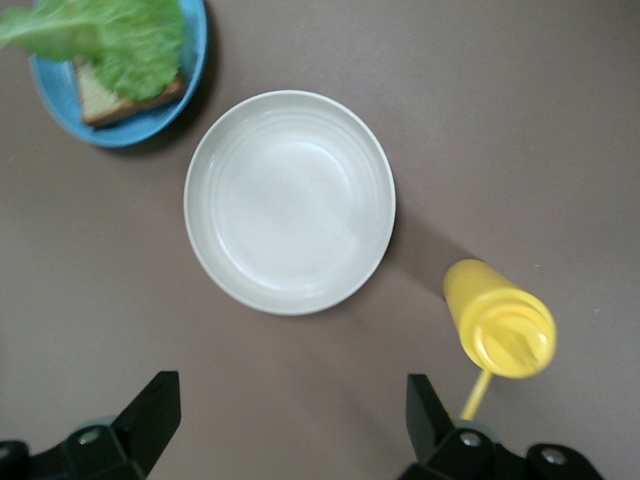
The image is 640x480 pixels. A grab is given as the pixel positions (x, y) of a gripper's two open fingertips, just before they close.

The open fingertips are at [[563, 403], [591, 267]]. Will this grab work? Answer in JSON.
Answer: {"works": false, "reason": "misses"}

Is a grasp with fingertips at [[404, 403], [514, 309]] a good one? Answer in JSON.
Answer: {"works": false, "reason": "finger_hits_object"}

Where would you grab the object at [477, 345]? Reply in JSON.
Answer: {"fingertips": [[447, 353], [553, 287]]}

